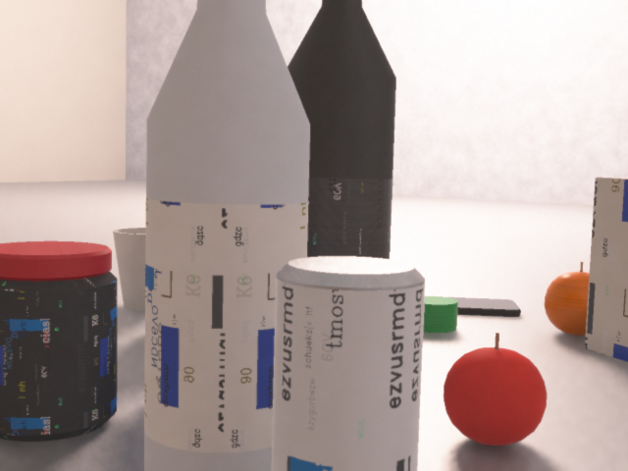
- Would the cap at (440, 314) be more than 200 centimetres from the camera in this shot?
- no
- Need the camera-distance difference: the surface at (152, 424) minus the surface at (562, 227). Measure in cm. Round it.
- approximately -174 centimetres
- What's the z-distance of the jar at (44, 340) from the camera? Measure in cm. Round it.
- approximately 48 centimetres
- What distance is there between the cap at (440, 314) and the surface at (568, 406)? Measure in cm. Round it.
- approximately 24 centimetres
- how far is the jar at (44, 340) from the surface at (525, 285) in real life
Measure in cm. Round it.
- approximately 79 centimetres
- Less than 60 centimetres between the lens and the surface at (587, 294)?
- no
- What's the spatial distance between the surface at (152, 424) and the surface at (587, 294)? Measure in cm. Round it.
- approximately 53 centimetres
